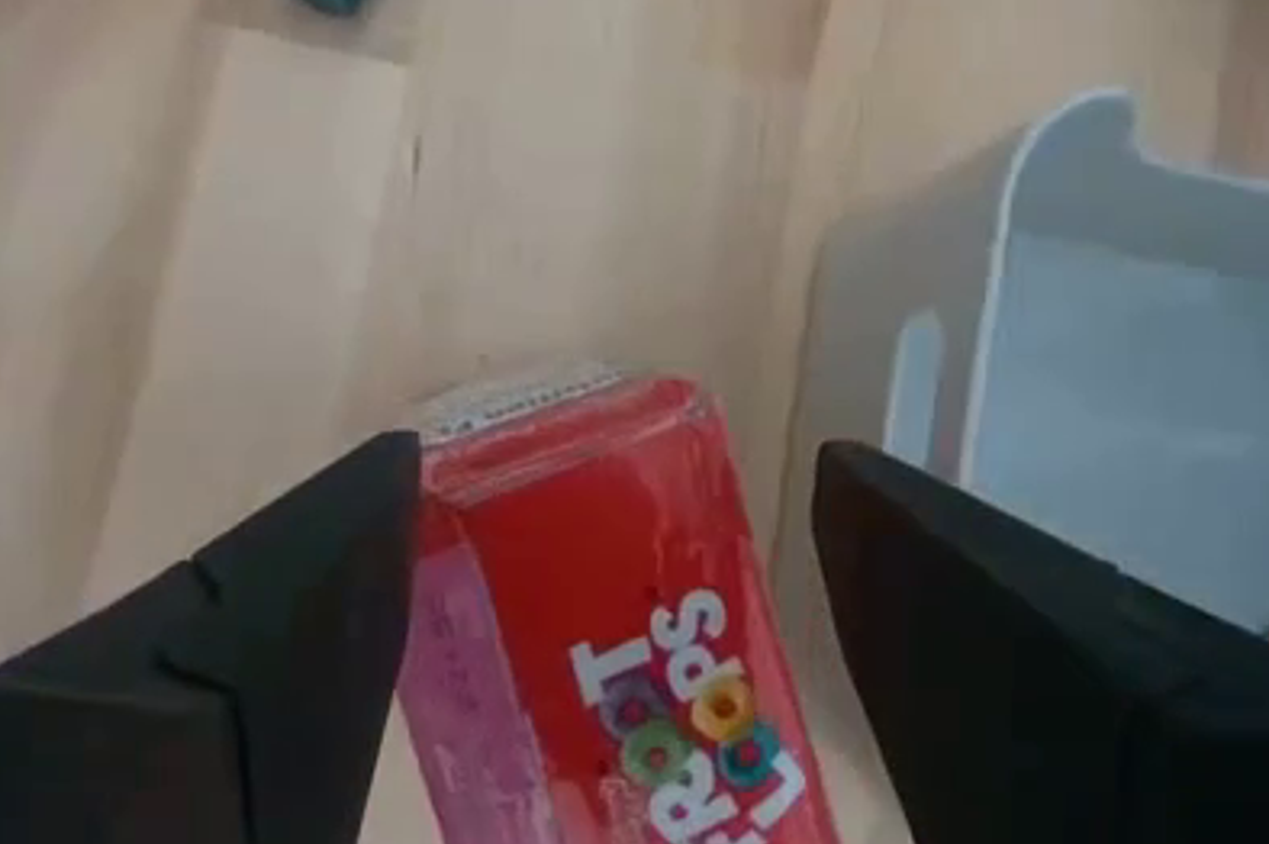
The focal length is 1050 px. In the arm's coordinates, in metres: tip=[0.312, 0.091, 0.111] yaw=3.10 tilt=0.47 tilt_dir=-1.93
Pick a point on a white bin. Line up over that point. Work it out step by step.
White bin: at (1080, 310)
Spot straight below the gripper: (629, 469)
Error right in the image ≈ 0.143 m
Error up in the image ≈ 0.028 m
Image right, in the arm's axes = (cos(yaw), sin(yaw)) = (cos(3.10), sin(3.10)) = (-0.999, 0.042)
Image up, in the arm's axes = (-sin(yaw), cos(yaw)) = (-0.042, -0.999)
Move = error right × image right + error up × image up = 0.143 × (-0.999, 0.042) + 0.028 × (-0.042, -0.999) = (-0.144, -0.022) m
Target = tip + move = (0.312, 0.091) + (-0.144, -0.022) = (0.168, 0.069) m
Distance to move = √((-0.144)² + (-0.022)²) = 0.146 m
Lined up to begin with (within 0.02 m)? 0.146 ≥ 0.02, so no
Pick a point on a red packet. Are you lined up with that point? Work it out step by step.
Red packet: at (594, 687)
Spot straight below the gripper: (629, 469)
Error right in the image ≈ -0.004 m
Error up in the image ≈ -0.023 m
Image right, in the arm's axes = (cos(yaw), sin(yaw)) = (cos(3.10), sin(3.10)) = (-0.999, 0.042)
Image up, in the arm's axes = (-sin(yaw), cos(yaw)) = (-0.042, -0.999)
Move = error right × image right + error up × image up = -0.004 × (-0.999, 0.042) + (-0.023) × (-0.042, -0.999) = (0.005, 0.023) m
Target = tip + move = (0.312, 0.091) + (0.005, 0.023) = (0.317, 0.114) m
Distance to move = √(0.005² + 0.023²) = 0.024 m
Lined up (within 0.02 m)? 0.024 ≥ 0.02, so no
